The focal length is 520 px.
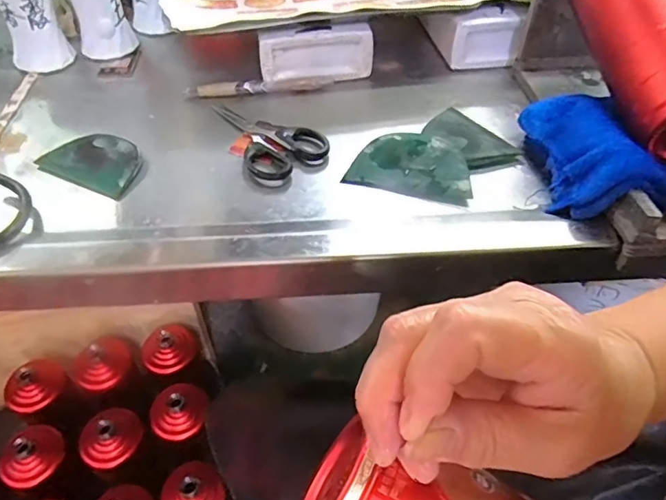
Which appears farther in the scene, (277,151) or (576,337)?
(277,151)

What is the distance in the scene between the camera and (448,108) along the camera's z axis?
1.560ft

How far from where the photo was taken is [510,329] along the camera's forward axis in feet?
0.531

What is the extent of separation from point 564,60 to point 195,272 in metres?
0.400

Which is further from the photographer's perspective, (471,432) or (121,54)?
(121,54)

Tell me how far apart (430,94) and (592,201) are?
19.6cm

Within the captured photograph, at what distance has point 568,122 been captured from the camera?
1.309 ft

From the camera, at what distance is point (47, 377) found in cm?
75.4

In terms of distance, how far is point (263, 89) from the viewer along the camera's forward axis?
50.1 cm

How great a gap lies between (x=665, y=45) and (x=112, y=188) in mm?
400

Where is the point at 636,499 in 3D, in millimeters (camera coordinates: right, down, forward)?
(166, 137, 290)

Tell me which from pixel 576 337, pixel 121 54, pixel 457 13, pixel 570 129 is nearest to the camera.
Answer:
pixel 576 337

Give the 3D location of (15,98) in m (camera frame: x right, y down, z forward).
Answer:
(-0.301, -0.144, 0.492)

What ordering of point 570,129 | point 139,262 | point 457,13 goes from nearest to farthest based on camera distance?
1. point 139,262
2. point 570,129
3. point 457,13

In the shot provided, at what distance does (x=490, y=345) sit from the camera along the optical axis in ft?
0.521

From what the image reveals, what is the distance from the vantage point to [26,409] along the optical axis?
731 millimetres

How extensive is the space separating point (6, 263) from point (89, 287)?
0.181 feet

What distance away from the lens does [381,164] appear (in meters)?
0.414

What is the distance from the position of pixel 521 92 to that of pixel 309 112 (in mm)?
201

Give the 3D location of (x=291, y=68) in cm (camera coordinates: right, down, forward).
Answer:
(-4.0, -17.3, 50.4)

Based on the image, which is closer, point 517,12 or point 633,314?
point 633,314

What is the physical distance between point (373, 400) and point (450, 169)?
0.854ft

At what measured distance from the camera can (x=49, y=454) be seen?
2.249 feet
